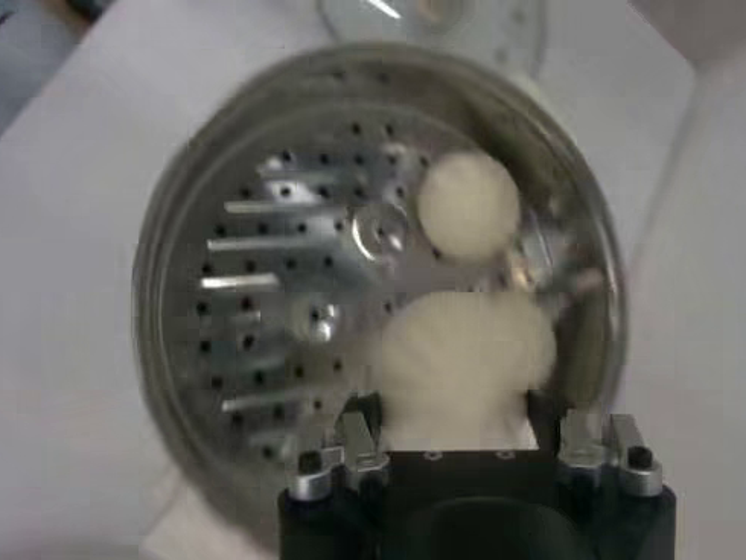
The physical width of the loose baozi comes out to 7.2cm.
The distance from the camera to the tray comes out to 31.6cm.
The loose baozi has a depth from the camera of 33.7cm.
